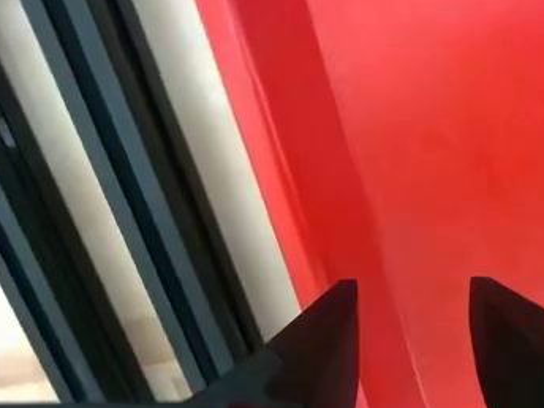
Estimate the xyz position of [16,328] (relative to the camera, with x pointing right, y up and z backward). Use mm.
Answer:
(-92, -46, -207)

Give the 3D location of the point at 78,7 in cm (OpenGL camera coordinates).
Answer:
(-5.1, 5.3, -15.1)

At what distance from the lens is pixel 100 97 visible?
15.9cm

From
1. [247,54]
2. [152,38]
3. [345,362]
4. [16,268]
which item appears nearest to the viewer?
[345,362]

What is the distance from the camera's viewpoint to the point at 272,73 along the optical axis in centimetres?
13.1

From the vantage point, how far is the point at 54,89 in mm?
169

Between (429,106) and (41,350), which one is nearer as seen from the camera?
(429,106)

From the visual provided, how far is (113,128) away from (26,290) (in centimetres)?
7.0

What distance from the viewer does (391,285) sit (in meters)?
0.156

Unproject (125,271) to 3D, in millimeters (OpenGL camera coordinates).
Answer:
(-48, -23, -185)

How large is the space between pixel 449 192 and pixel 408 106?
27 millimetres

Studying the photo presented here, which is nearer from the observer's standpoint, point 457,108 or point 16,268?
point 457,108

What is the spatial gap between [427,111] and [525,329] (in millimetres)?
78

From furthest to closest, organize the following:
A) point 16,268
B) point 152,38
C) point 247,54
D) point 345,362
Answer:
point 16,268, point 152,38, point 247,54, point 345,362

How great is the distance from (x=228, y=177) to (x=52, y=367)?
0.310ft

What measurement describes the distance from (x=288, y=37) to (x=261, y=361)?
0.092 meters

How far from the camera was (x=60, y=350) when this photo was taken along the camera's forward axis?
0.194 meters

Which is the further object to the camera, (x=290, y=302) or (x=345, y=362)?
(x=290, y=302)

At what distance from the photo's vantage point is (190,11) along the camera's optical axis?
0.504 feet

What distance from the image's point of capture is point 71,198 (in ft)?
0.599

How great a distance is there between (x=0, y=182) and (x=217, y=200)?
0.220ft

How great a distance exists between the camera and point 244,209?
16.7 cm

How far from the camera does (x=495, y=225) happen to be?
13.8 cm
